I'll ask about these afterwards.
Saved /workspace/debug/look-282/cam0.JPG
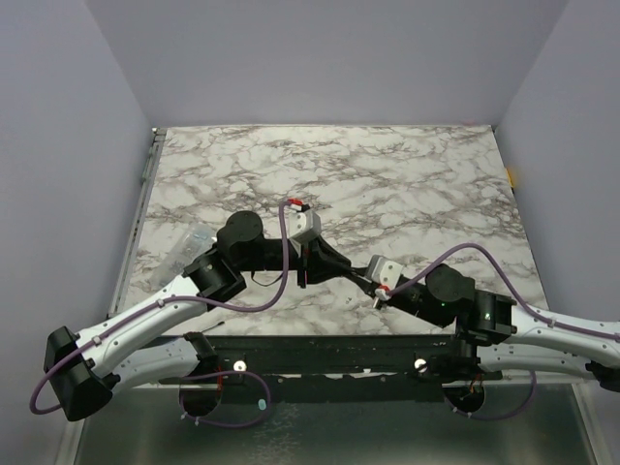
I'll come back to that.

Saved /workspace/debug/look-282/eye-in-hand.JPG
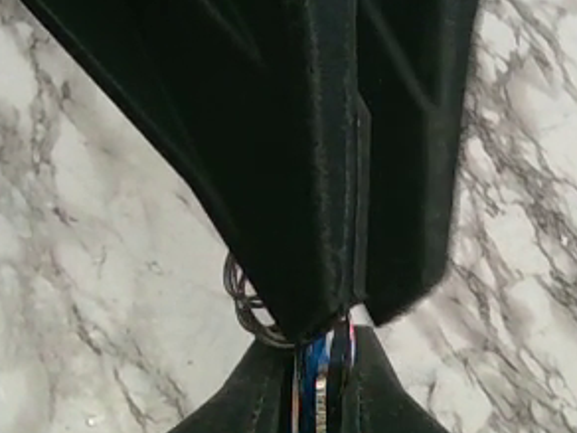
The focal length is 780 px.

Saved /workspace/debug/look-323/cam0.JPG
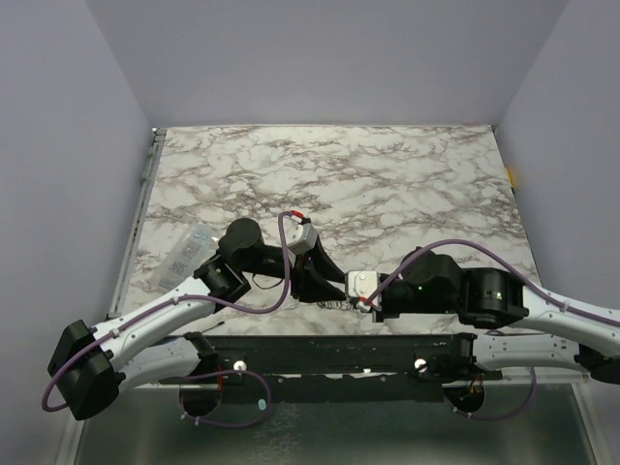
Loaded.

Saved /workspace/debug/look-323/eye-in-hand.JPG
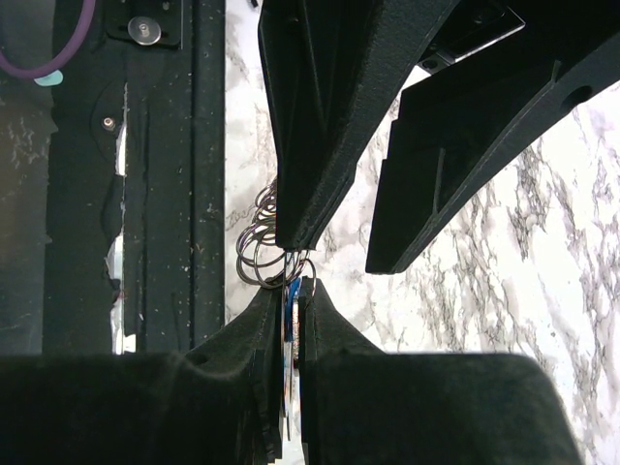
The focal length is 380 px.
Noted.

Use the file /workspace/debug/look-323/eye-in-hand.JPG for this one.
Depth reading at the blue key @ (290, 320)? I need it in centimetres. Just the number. 11.8
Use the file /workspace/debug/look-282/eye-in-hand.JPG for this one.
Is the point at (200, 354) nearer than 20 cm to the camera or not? nope
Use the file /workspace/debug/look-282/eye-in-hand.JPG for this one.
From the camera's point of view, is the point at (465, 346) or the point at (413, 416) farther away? point at (465, 346)
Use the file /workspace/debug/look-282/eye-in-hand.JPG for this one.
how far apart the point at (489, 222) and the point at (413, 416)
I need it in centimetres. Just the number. 44.9
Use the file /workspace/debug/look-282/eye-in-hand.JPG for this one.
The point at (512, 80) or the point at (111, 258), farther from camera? point at (512, 80)
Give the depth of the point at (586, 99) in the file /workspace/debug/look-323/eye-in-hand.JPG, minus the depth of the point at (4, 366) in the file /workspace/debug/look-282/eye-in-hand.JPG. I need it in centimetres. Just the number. -27.7
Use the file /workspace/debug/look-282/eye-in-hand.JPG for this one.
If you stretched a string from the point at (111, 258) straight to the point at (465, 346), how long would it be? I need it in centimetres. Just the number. 21.5
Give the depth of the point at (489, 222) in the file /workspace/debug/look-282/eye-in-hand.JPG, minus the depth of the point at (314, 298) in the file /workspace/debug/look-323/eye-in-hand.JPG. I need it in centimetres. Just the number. 41.2
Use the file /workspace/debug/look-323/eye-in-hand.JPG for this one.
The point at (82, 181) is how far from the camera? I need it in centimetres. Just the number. 34.5
